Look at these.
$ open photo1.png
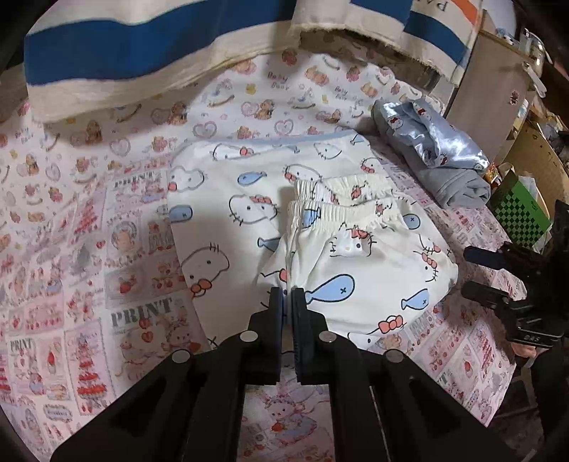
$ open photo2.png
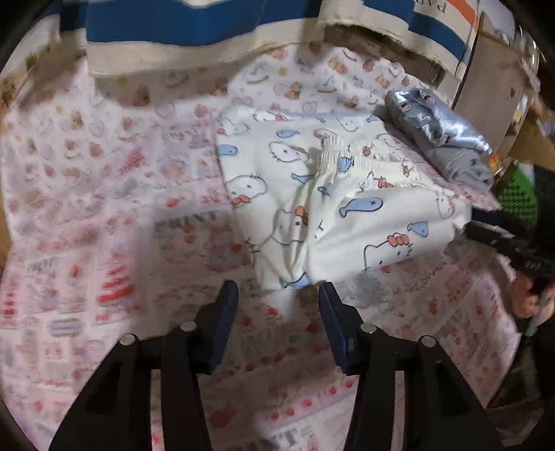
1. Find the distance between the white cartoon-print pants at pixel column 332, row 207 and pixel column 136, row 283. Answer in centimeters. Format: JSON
{"answer_cm": 14.7}
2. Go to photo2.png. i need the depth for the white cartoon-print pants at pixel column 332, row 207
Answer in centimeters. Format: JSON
{"answer_cm": 14.6}
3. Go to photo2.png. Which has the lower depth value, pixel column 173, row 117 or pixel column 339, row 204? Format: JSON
{"answer": "pixel column 339, row 204"}
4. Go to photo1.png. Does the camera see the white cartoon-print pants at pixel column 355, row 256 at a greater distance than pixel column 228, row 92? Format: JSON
{"answer": false}
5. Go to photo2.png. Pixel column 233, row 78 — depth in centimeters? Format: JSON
{"answer_cm": 26.8}
